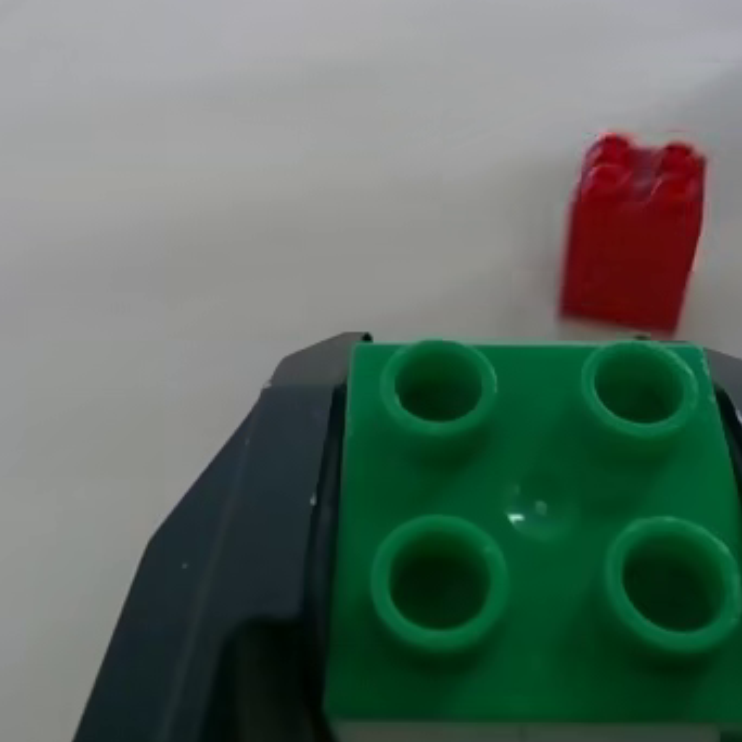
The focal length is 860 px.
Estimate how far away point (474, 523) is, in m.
0.067
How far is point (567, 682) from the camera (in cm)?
6.1
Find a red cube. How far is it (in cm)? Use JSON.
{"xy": [636, 231], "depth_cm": 21.3}
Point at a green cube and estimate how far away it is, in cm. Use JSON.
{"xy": [539, 545], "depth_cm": 6.6}
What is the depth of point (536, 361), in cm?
7.5
